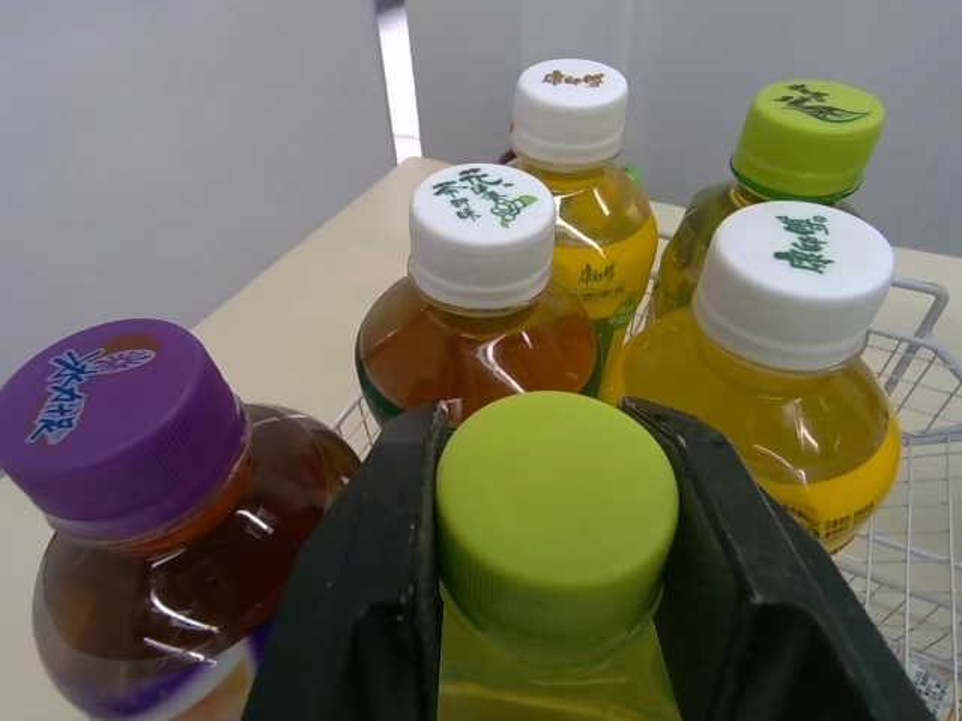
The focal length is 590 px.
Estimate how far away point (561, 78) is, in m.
0.168
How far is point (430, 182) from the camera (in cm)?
13.2
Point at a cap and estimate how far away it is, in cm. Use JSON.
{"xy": [125, 427], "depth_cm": 8.3}
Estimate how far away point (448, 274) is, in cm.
12.5
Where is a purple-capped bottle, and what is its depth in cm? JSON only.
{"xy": [182, 494], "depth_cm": 9.2}
